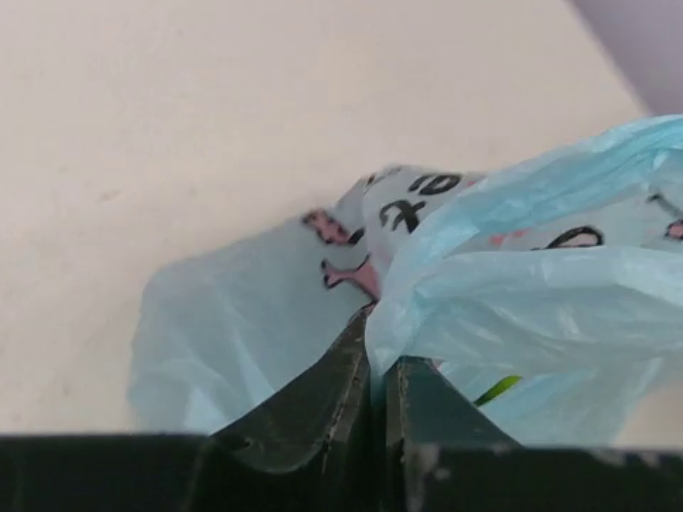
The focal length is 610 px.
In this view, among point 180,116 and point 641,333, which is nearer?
point 641,333

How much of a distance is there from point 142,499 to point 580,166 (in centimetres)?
11.5

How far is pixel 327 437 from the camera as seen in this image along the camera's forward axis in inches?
2.97

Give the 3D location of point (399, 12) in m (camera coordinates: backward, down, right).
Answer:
(-0.538, -0.216, 0.052)

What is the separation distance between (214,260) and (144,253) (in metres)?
0.039

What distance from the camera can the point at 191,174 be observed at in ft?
1.308

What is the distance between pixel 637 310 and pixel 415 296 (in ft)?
0.157

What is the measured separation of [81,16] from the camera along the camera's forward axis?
0.423m

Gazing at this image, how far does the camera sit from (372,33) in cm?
51.3

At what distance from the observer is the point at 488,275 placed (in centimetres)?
12.9

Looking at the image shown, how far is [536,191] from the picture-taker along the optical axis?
0.420 ft

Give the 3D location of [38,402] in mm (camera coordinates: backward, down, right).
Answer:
(-316, 72, -148)

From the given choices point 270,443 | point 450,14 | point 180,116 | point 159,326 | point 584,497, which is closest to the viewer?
point 584,497

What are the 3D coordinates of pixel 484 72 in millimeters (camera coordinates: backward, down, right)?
(-543, -166, 130)

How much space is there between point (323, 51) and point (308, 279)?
199mm

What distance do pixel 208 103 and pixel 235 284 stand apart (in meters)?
0.134

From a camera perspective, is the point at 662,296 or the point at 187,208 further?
the point at 187,208

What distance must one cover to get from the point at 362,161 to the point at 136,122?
0.154m

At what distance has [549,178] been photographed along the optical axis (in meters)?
0.127

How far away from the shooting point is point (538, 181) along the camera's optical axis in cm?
12.7

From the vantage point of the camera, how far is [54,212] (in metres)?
0.360

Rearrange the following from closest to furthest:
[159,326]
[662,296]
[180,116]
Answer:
[662,296] → [159,326] → [180,116]

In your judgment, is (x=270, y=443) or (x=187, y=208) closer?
(x=270, y=443)
